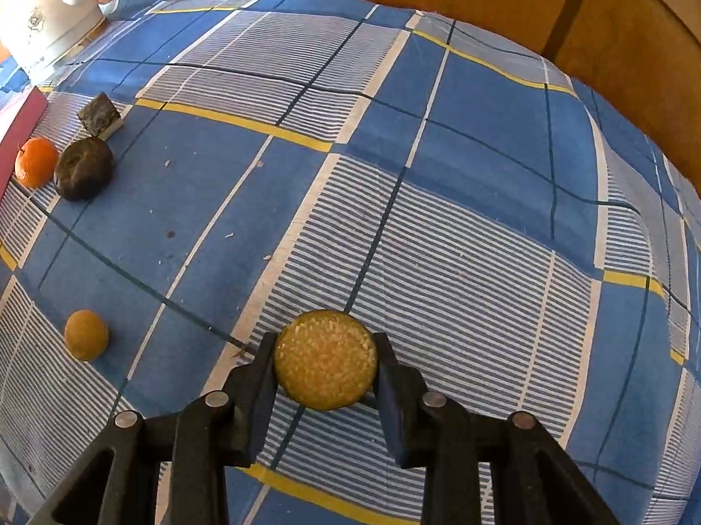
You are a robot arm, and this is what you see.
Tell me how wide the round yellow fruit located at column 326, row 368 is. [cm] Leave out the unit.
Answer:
3.6
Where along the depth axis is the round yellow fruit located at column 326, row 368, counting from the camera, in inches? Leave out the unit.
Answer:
3.9
